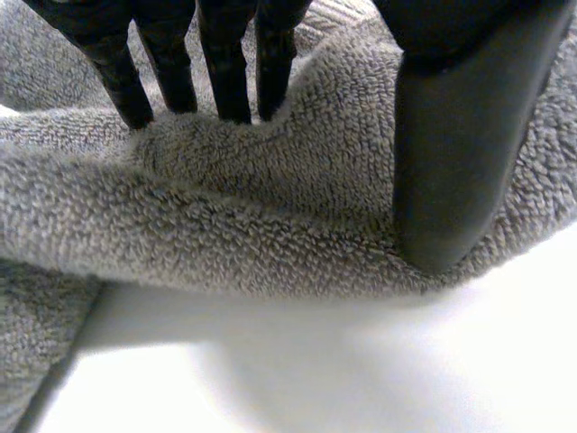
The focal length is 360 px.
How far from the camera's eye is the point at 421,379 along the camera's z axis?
0.207m

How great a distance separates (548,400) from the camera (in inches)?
7.58

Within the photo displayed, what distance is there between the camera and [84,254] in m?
0.145

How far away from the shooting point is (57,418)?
213mm

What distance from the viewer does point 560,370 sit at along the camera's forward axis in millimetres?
202

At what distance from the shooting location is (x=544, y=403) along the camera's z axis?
0.191 meters
